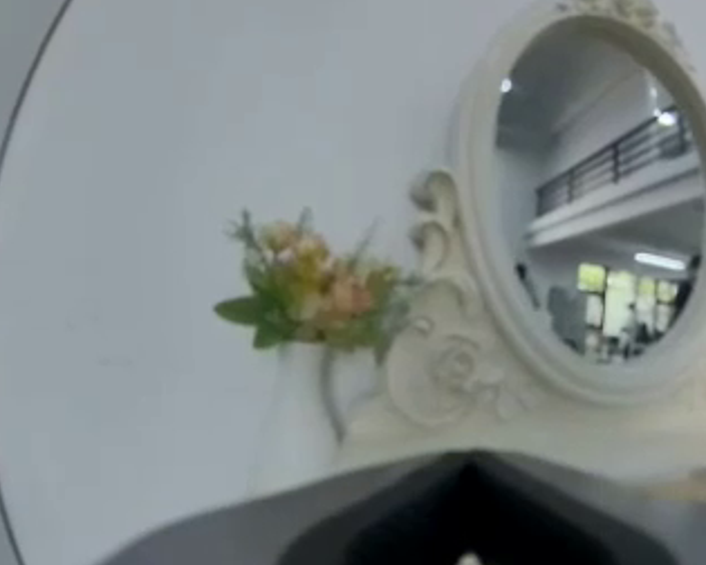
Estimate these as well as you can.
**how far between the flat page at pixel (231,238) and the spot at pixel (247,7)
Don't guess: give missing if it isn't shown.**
missing

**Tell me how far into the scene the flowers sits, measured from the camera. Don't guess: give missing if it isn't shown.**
The camera is separated from the flowers by 12.4 in.

